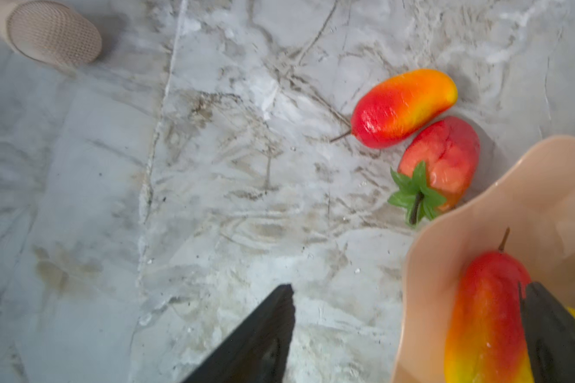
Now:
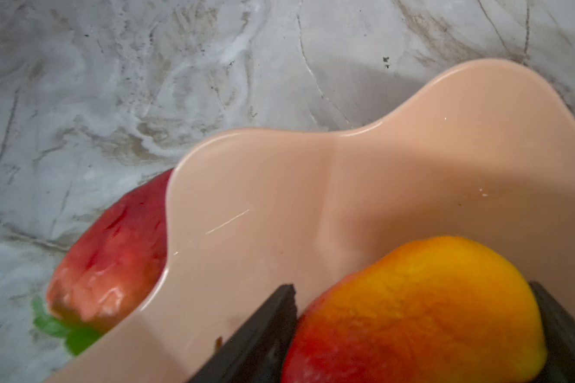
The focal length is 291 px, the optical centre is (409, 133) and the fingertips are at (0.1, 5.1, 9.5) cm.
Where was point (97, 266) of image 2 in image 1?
[447, 161]
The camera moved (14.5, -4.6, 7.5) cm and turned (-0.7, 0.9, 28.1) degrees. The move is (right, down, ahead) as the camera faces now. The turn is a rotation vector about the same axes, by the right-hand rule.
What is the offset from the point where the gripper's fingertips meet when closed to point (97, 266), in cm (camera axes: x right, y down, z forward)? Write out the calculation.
Match in image 1: (447, 161)
Lens distortion: small
Without the rotation = (447, 161) rotated by (0.7, -0.9, -28.1) degrees = (450, 137)
Disparity in x = 450 - 97 = 353 px
Pixels from centre = 450 - 409 = 41 px
Depth = (focal length × move right - pixels from centre × move ahead) / disparity = (291 × 14.5 - 41 × 7.5) / 353 = (4219.5 - 307.5) / 353 = 3912 / 353 = 11.1 cm
Right of the camera ≈ -11.9 cm
Down from the camera ≈ 4.7 cm
Offset = (right, down, depth) - fingertips = (-11.9, 4.7, 11.1) - (0.1, 5.1, 9.5) = (-12.0, -0.4, 1.6) cm
Between the fingers? no
